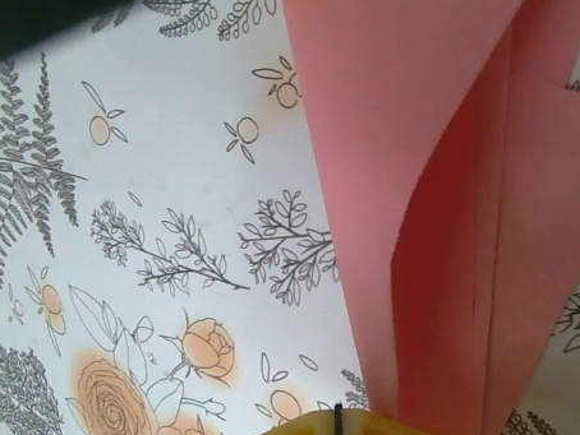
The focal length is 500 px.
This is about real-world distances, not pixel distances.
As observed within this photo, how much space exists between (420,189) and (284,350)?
0.052 metres

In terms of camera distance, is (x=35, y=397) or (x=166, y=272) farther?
(x=35, y=397)

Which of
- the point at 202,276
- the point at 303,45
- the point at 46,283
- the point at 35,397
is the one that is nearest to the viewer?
the point at 303,45

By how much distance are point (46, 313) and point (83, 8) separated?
0.101m

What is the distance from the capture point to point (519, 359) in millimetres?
81

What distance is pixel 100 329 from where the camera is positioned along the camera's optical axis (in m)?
0.159

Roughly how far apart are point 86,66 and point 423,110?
97 millimetres

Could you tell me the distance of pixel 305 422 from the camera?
8.2 centimetres

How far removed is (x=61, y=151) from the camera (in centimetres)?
15.2

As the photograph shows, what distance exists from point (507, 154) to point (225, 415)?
97mm

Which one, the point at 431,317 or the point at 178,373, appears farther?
the point at 178,373

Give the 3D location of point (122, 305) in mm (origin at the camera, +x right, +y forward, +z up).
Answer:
(-49, 149, -26)

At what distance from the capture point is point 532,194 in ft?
0.248

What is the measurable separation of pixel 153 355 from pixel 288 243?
2.47 inches

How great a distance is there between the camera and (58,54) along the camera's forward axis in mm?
145

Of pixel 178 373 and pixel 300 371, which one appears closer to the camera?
pixel 300 371

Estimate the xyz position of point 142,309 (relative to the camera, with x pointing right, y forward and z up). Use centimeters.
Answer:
(-4.1, 14.3, -2.6)

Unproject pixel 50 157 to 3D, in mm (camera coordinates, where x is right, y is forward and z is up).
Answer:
(-72, 157, 18)

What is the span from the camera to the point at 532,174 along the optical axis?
0.075 m

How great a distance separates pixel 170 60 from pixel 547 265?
0.303 ft

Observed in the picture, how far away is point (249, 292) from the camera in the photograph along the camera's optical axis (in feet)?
0.386

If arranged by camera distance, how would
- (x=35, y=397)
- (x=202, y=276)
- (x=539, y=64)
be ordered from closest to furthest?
(x=539, y=64) < (x=202, y=276) < (x=35, y=397)

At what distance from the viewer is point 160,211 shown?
0.431 feet
